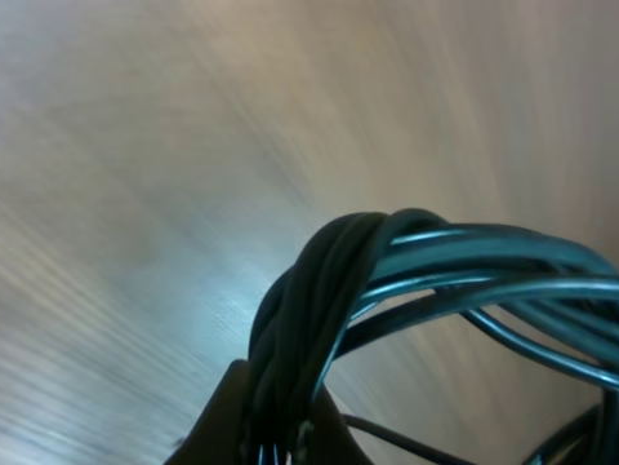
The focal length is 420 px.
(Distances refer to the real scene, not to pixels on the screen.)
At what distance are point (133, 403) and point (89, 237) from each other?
0.112 m

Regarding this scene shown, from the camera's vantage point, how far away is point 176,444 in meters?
0.274

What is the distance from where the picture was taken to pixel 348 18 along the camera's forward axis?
24.2 cm

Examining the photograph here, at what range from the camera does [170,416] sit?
0.864 feet

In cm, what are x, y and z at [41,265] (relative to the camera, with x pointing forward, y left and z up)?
(19.1, 13.0, -1.6)

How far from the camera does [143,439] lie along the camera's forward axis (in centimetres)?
25.8

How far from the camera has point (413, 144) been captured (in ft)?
0.996

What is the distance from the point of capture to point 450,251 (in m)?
0.079

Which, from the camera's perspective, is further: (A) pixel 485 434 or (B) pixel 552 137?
(A) pixel 485 434

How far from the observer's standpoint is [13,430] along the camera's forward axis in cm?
20.9

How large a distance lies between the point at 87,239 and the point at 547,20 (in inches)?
14.55

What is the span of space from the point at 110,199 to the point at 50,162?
31 mm

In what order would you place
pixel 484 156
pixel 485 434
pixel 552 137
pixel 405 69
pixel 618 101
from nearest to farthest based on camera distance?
pixel 405 69, pixel 484 156, pixel 552 137, pixel 618 101, pixel 485 434

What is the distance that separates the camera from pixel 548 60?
1.176ft

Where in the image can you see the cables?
(430,258)

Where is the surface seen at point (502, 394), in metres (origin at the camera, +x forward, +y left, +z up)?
(0.531, -0.235, -0.199)

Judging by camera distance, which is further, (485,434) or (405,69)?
(485,434)

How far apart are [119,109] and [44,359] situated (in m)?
0.135
